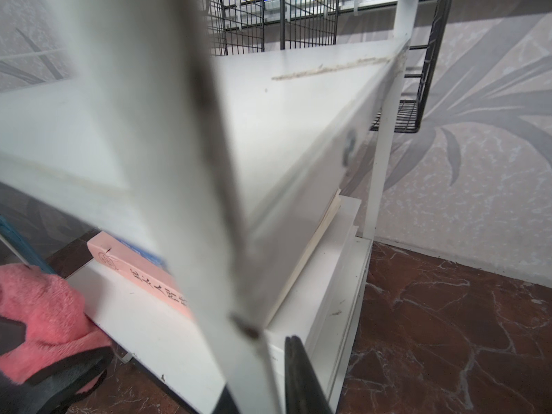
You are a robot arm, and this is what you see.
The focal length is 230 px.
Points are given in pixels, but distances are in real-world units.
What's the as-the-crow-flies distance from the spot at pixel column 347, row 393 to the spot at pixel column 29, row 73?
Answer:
around 86.2 centimeters
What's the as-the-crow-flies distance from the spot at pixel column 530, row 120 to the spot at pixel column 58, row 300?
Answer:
around 59.5 centimeters
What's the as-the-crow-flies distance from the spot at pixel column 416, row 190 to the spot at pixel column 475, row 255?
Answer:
around 16.4 centimeters
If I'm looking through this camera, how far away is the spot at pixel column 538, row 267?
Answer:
around 41.1 centimeters
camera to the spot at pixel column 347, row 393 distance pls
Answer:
around 29.8 centimeters
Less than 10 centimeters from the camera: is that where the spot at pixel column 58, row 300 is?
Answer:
no
